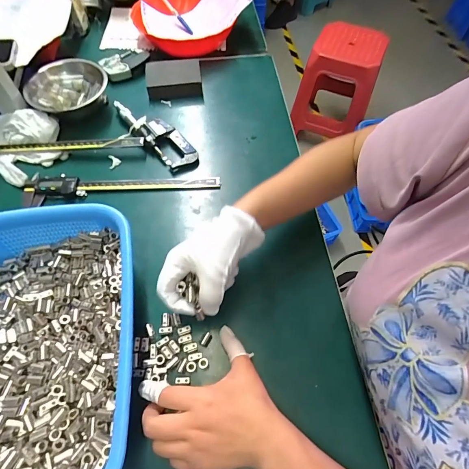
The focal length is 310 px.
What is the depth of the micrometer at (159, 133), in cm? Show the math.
Opposite edges: (116, 100), (182, 168)
True size ~ 15.3 cm
Size in pixels = sqrt((182 - 116)**2 + (168 - 100)**2) = 95 px
Depth = focal length * true size / size in pixels = 310 * 15.3 / 95 = 49.9 cm
